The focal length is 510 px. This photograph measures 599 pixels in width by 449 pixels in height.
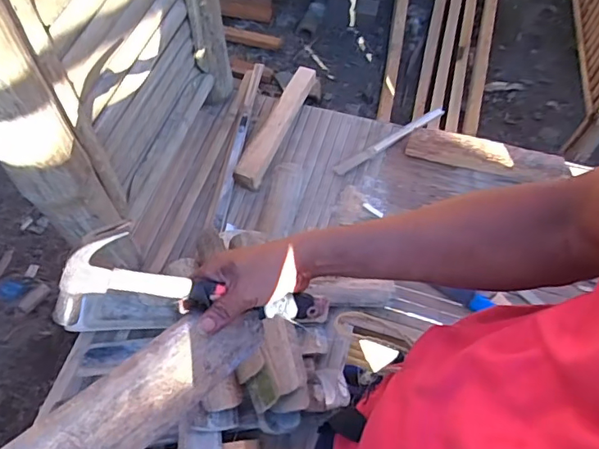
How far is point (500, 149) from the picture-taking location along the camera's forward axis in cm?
111.7

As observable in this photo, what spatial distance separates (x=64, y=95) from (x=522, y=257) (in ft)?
1.857

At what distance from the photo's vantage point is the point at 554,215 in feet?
1.353

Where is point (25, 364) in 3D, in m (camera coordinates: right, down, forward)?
(-0.930, 0.473, 1.719)

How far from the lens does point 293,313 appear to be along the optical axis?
1.728ft

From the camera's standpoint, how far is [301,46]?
2.541 metres

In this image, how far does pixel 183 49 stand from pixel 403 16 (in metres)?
1.822

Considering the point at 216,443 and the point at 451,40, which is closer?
the point at 216,443

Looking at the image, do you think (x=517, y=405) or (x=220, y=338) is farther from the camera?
(x=220, y=338)

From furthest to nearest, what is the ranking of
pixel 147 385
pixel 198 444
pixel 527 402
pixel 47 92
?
pixel 198 444, pixel 47 92, pixel 147 385, pixel 527 402

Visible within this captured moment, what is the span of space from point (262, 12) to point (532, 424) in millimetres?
2588

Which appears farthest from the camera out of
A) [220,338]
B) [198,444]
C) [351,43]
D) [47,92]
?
[351,43]

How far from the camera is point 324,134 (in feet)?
3.842

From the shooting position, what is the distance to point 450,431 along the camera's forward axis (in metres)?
0.333

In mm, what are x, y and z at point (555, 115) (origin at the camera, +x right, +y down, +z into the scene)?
(1184, -509, 2399)

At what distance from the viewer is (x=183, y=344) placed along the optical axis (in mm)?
474

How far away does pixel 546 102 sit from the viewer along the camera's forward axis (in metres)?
2.443

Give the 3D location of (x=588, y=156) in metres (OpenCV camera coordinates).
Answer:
(0.957, -0.229, 1.732)

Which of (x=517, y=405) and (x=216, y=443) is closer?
(x=517, y=405)

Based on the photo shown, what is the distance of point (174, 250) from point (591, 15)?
164.9 cm

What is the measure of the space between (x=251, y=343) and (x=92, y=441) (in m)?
0.167

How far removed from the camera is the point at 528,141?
7.637 feet

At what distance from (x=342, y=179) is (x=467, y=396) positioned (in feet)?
2.657
